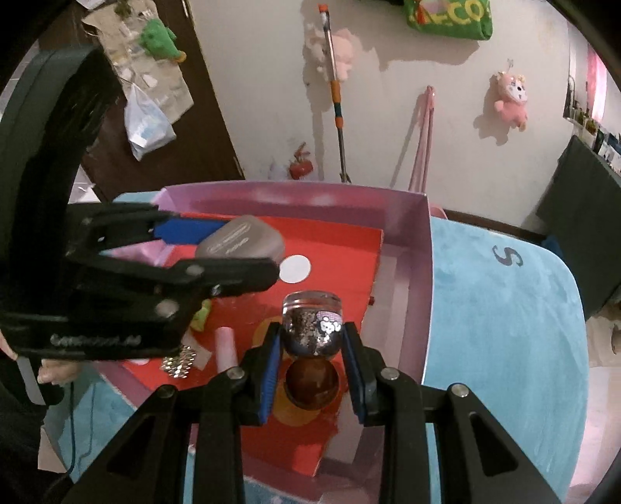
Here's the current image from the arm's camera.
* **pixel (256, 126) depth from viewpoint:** 110.5 cm
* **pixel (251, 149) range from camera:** 124.4 cm
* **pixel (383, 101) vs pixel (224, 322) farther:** Pixel (383, 101)
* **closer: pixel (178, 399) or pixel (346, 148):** Pixel (178, 399)
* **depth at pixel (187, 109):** 83.8 cm
